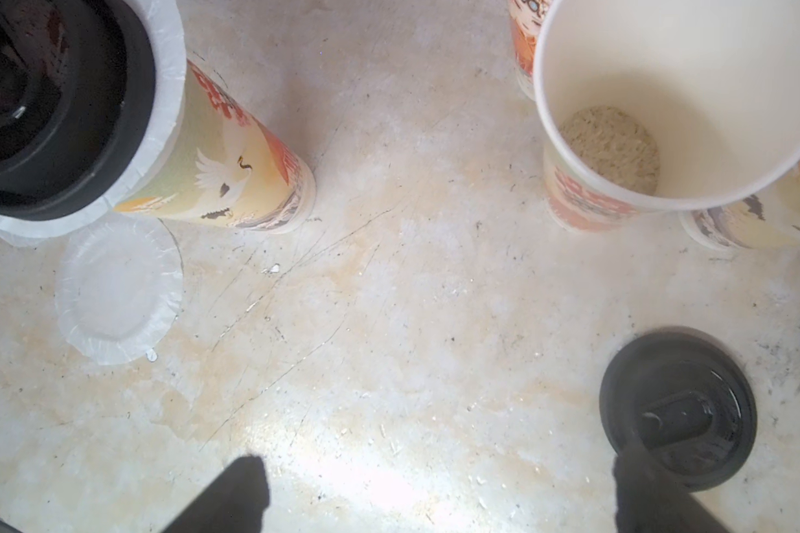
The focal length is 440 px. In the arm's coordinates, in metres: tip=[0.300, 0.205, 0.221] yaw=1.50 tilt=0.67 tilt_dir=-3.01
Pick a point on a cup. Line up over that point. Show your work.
Cup: pixel (687, 30)
Where the gripper would land: (483, 384)
Offset right in the image: about 0.085 m
Offset up in the image: about 0.138 m
Image right, in the arm's axes = (cos(yaw), sin(yaw)) = (cos(1.50), sin(1.50)) = (0.071, 0.997)
Image up, in the arm's axes = (-sin(yaw), cos(yaw)) = (-0.997, 0.071)
Move = offset right * image right + offset up * image up = 0.085 * (0.071, 0.997) + 0.138 * (-0.997, 0.071) = (-0.132, 0.095) m
Target = tip + move = (0.300, 0.205) + (-0.132, 0.095) = (0.168, 0.300) m
Length of the move = sqrt((-0.132)^2 + 0.095^2) = 0.163 m
Lined up before moving (within 0.02 m)? 0.163 >= 0.02, so no
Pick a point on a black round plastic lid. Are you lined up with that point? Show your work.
Black round plastic lid: pixel (674, 394)
Where the gripper would land: (483, 384)
Offset right in the image: about 0.116 m
Offset up in the image: about -0.001 m
Image right, in the arm's axes = (cos(yaw), sin(yaw)) = (cos(1.50), sin(1.50)) = (0.071, 0.997)
Image up, in the arm's axes = (-sin(yaw), cos(yaw)) = (-0.997, 0.071)
Move = offset right * image right + offset up * image up = 0.116 * (0.071, 0.997) + (-0.001) * (-0.997, 0.071) = (0.009, 0.116) m
Target = tip + move = (0.300, 0.205) + (0.009, 0.116) = (0.309, 0.321) m
Length of the move = sqrt(0.009^2 + 0.116^2) = 0.116 m
Lined up (within 0.02 m)? 0.116 >= 0.02, so no
